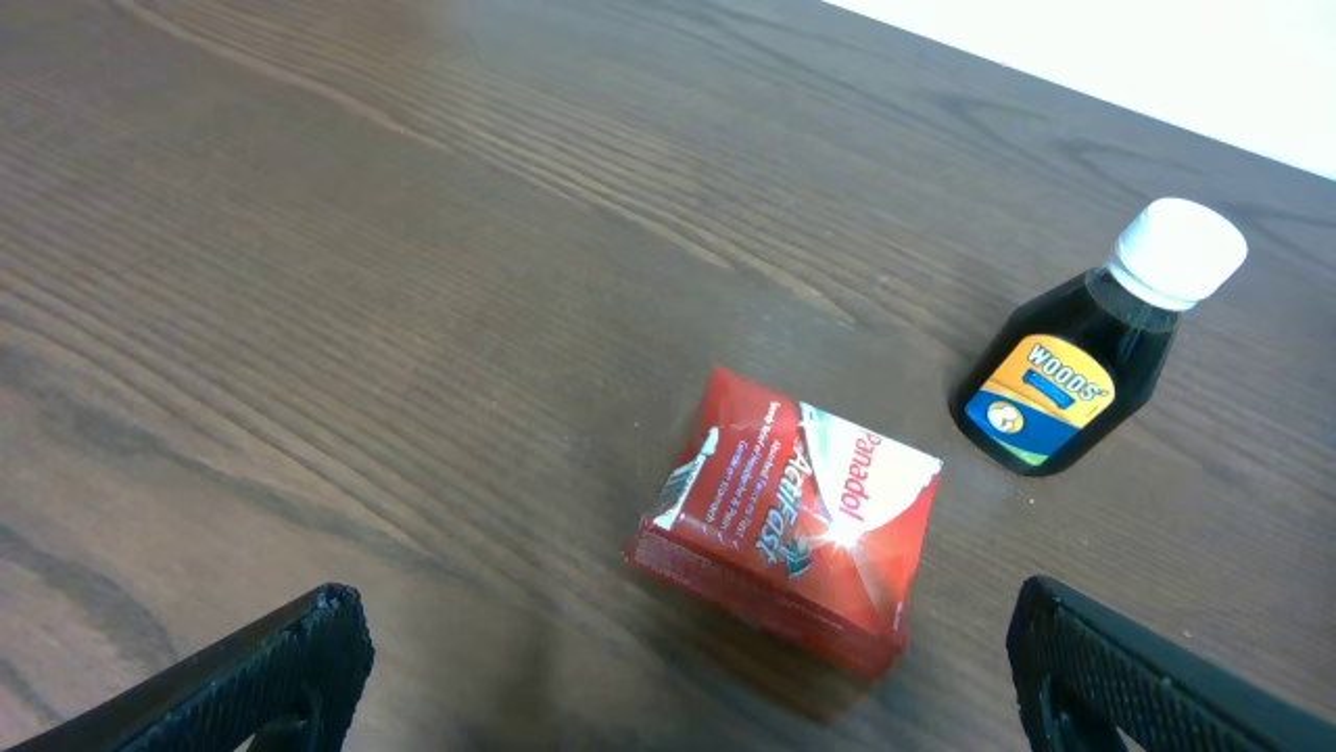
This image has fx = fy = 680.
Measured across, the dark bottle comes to 0.045 meters.
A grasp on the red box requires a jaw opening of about 0.078 meters.
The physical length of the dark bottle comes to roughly 0.111 meters.
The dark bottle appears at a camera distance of 0.232 meters.
